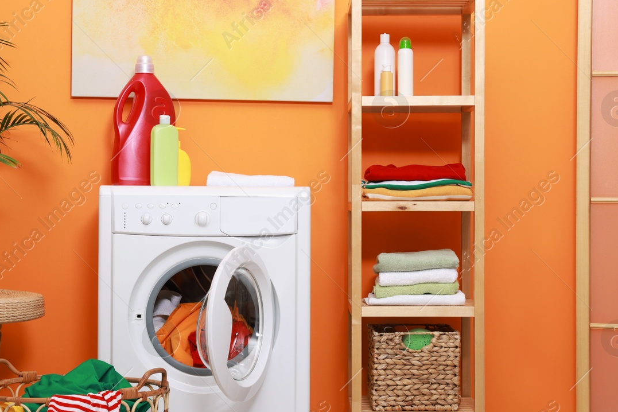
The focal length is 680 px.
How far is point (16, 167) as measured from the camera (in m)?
2.25

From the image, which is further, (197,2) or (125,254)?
(197,2)

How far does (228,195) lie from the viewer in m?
1.93

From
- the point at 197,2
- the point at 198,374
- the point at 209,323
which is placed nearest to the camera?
the point at 209,323

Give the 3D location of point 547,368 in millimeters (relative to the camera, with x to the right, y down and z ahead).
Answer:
(815, 559, 2353)

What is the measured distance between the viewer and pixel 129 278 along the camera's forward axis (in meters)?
1.91

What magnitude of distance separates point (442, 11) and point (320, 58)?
435mm

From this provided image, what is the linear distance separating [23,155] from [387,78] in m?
1.24

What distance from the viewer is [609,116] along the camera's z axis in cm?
231

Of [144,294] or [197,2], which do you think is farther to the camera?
[197,2]

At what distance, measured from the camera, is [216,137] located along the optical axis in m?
2.30

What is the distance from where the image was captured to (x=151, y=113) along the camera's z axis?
7.09ft

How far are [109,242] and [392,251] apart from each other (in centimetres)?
96

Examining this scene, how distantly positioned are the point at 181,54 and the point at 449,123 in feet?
3.09

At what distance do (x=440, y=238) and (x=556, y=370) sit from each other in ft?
1.98

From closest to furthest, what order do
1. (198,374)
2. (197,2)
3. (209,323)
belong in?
1. (209,323)
2. (198,374)
3. (197,2)

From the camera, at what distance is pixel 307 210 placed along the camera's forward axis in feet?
6.48

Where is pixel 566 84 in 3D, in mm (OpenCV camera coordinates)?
(874, -414, 2366)

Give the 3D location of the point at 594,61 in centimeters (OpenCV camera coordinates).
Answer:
(95, -48, 232)

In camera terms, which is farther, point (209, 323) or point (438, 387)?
point (438, 387)

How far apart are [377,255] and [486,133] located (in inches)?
22.3

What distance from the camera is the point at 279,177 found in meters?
2.11

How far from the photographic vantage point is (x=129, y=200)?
1923 mm
